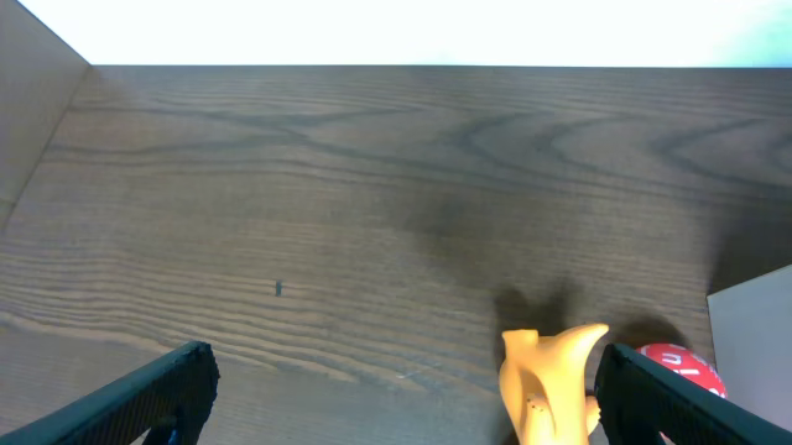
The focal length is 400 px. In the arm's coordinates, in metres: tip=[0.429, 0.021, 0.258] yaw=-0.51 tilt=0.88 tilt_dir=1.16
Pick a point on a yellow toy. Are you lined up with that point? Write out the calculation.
Yellow toy: at (553, 414)
Spot straight below the gripper: (435, 391)
Offset right in the picture ≈ 0.077 m
Offset up in the picture ≈ -0.015 m
Picture right, in the arm's axes = (cos(yaw), sin(yaw)) = (cos(-0.51), sin(-0.51)) = (0.873, -0.488)
Picture up, in the arm's axes = (-sin(yaw), cos(yaw)) = (0.488, 0.873)
Move = offset right × picture right + offset up × picture up = 0.077 × (0.873, -0.488) + (-0.015) × (0.488, 0.873) = (0.060, -0.051) m
Target = tip + move = (0.429, 0.021) + (0.060, -0.051) = (0.489, -0.030) m
Distance to move = √(0.060² + (-0.051)²) = 0.079 m
Lined up (within 0.02 m)? 0.079 ≥ 0.02, so no
